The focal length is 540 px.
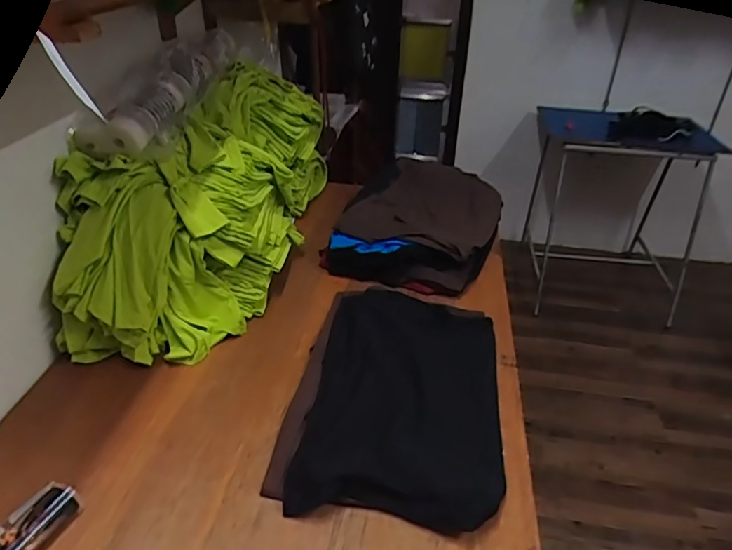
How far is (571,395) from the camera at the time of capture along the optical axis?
219.3 cm

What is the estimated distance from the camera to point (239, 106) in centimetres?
130.7

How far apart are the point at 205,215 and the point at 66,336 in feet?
1.139

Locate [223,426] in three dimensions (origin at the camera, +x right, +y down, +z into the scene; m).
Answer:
(-0.247, 0.261, 0.931)

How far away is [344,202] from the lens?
1582 millimetres

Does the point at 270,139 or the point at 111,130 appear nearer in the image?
the point at 111,130

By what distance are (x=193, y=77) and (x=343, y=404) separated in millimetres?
804

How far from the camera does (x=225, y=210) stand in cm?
106.4

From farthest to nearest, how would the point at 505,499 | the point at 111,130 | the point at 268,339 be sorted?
the point at 268,339 → the point at 111,130 → the point at 505,499

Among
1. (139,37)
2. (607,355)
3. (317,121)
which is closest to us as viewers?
(139,37)

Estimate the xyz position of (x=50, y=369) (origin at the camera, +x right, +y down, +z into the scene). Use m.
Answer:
(-0.597, 0.179, 1.020)

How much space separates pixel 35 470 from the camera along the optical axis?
0.882 m

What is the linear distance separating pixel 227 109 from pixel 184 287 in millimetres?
463

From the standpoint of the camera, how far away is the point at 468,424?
0.961m

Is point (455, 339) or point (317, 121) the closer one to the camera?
point (455, 339)

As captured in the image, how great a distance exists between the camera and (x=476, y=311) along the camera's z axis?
4.073ft

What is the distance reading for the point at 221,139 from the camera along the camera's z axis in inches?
44.21

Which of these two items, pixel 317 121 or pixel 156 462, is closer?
pixel 156 462

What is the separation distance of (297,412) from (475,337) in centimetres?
41.7

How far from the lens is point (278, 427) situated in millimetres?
939

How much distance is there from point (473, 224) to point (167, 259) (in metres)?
0.905

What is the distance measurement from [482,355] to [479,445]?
229 millimetres

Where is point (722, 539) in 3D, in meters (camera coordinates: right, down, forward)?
(1.136, 0.843, 1.715)
